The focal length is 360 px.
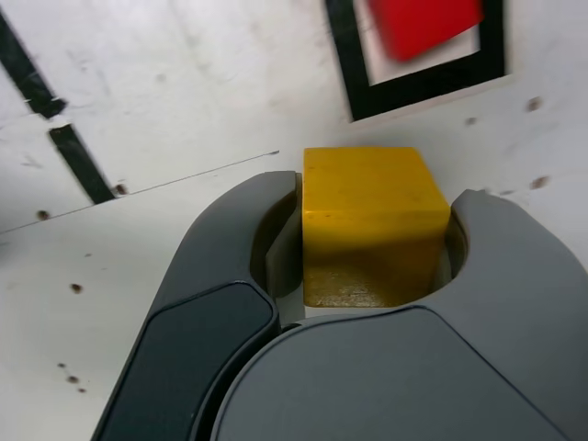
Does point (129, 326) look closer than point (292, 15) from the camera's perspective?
No

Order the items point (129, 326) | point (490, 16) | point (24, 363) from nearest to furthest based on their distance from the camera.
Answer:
point (490, 16) < point (129, 326) < point (24, 363)

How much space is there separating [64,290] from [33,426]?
0.682 feet

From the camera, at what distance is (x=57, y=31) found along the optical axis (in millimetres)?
204

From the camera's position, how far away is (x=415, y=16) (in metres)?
0.179

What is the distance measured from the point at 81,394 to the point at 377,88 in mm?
392

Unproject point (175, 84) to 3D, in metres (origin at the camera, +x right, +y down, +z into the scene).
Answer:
(-0.071, -0.083, 0.217)

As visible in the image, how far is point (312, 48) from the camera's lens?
20.6cm

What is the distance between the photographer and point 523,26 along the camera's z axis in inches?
7.79

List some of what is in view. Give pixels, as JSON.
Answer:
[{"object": "yellow cube", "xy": [375, 224]}]

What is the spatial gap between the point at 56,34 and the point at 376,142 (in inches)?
7.88

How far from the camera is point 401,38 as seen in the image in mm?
185

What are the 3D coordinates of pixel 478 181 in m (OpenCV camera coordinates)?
(0.126, -0.027, 0.241)

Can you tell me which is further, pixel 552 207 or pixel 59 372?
pixel 59 372

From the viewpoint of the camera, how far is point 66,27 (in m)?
0.203

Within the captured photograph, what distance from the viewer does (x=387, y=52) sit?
20.6cm

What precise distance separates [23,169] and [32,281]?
10.1cm

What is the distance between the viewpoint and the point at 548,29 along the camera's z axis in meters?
0.199
